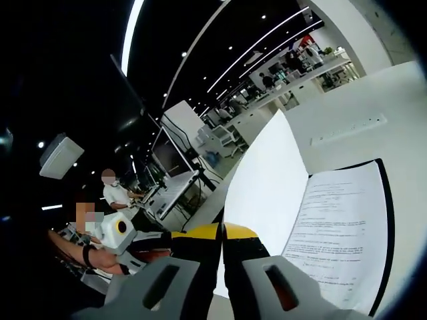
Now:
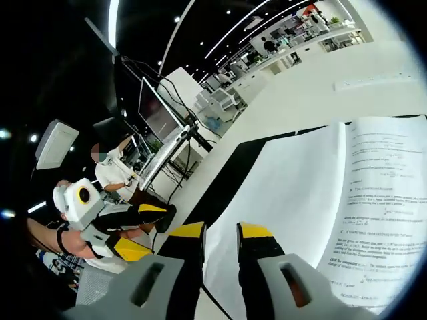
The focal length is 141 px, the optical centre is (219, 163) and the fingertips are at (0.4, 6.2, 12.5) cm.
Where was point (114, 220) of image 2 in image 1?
[146, 244]
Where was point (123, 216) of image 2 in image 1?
[155, 241]
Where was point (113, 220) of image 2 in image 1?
[145, 244]
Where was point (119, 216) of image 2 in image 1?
[151, 241]
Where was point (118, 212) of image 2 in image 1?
[151, 238]
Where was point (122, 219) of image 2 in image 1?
[154, 244]
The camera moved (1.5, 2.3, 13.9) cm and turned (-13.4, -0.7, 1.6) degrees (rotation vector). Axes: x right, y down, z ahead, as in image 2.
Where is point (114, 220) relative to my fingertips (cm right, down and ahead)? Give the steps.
In image 1: (146, 244)
Lens distortion: too large to triangulate
Depth by eye: about 16.5 cm
Right of the camera: about -16.7 cm
Down from the camera: about 9.1 cm
Offset = (right, down, depth) - fingertips = (-16.7, 9.1, 16.5) - (0.4, 6.2, 12.5) = (-17.1, 2.9, 4.0) cm
If I closed now, would that point be between the fingertips? no
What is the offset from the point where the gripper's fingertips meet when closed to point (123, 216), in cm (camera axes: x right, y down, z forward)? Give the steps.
In image 1: (155, 241)
Lens distortion: too large to triangulate
Depth by eye: about 17.4 cm
Right of the camera: about -15.2 cm
Down from the camera: about 8.4 cm
Offset = (right, down, depth) - fingertips = (-15.2, 8.4, 17.4) - (0.4, 6.2, 12.5) = (-15.6, 2.2, 4.9) cm
If I closed now, would that point be between the fingertips? no
